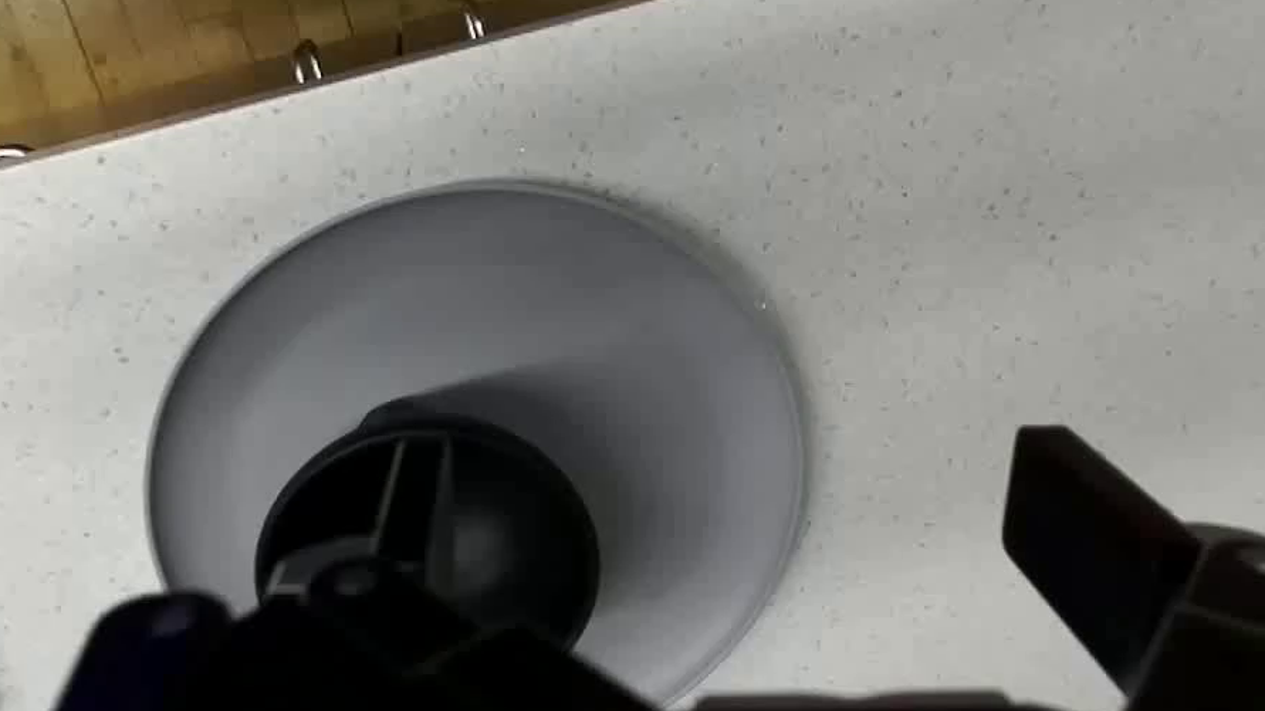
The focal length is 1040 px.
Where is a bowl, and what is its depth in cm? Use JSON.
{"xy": [527, 539], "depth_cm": 37.6}
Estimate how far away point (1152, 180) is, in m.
0.421
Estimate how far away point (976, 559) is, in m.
0.478
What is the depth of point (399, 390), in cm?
41.1
